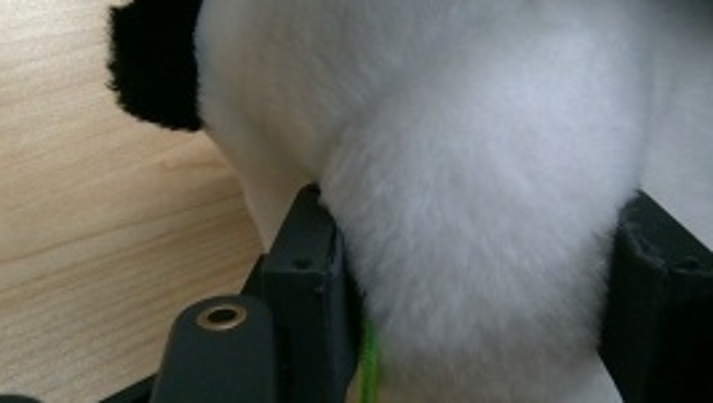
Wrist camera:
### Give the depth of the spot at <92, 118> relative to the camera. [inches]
The depth is 7.1 inches.

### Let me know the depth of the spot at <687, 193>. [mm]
The depth is 108 millimetres.

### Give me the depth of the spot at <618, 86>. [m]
The spot at <618, 86> sits about 0.094 metres away.

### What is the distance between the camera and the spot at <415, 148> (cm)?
Looks like 9.4 centimetres.

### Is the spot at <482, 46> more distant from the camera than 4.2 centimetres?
yes

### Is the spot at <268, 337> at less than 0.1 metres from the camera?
yes

